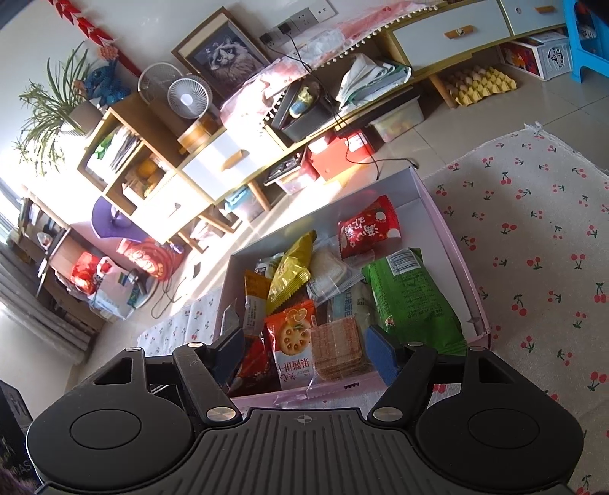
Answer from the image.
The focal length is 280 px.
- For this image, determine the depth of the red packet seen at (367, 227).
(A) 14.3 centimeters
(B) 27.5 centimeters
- (B) 27.5 centimeters
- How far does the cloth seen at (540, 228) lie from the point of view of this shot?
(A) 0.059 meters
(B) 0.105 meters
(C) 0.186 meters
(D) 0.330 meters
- (C) 0.186 meters
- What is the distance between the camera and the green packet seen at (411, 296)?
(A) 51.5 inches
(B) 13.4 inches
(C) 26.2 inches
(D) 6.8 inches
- (D) 6.8 inches
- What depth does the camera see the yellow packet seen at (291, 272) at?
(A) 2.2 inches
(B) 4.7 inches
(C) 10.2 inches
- (C) 10.2 inches
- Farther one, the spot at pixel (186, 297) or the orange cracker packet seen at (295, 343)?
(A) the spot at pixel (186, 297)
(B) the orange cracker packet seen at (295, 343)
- (A) the spot at pixel (186, 297)
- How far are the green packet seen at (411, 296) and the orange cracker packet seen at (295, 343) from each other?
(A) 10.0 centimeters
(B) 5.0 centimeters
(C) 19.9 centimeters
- (A) 10.0 centimeters
